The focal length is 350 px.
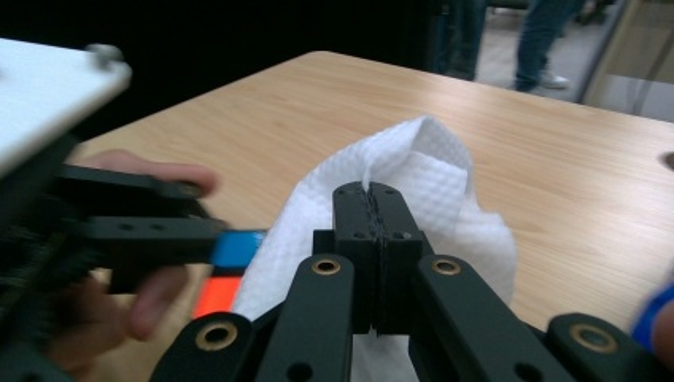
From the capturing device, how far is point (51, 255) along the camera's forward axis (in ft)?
0.342

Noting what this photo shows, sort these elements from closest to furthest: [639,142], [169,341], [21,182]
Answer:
1. [21,182]
2. [169,341]
3. [639,142]

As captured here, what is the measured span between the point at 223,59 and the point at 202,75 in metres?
0.090

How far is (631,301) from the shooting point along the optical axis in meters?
0.211

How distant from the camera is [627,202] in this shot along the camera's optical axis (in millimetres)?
279

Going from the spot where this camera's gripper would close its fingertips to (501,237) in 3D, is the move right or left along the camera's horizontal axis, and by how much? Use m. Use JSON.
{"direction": "right", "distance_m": 0.055}

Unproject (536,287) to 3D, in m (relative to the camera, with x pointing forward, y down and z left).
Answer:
(0.224, 0.063, -0.131)

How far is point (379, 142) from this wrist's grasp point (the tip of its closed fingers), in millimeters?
31

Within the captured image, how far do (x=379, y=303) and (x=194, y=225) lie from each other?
0.284 feet

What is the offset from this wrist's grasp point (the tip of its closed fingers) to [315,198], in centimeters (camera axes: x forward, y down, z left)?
(1.5, -0.4, 1.6)

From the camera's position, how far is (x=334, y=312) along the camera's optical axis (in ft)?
0.193

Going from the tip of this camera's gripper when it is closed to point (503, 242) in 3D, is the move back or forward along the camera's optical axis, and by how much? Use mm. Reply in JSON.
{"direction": "forward", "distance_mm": 19}

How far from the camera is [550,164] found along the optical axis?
0.326 meters

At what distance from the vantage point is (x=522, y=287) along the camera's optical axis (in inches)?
8.84

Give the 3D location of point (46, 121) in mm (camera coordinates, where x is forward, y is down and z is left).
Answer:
(70, -14, 59)

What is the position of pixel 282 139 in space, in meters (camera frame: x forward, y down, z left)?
(0.397, -0.059, 0.062)

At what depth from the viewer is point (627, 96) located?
4.122 feet

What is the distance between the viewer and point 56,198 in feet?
0.367

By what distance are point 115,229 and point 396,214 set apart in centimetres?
9.7

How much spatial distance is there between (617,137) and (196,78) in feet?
3.200

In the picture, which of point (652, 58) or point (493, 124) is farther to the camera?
point (652, 58)

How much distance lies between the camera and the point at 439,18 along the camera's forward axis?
4.316 feet

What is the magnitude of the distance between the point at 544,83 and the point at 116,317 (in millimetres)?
2255

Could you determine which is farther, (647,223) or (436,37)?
(436,37)

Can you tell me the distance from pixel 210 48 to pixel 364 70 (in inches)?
25.41

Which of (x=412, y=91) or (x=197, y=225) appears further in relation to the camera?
(x=412, y=91)

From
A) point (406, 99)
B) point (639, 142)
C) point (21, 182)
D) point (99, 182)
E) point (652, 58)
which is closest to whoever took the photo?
point (21, 182)
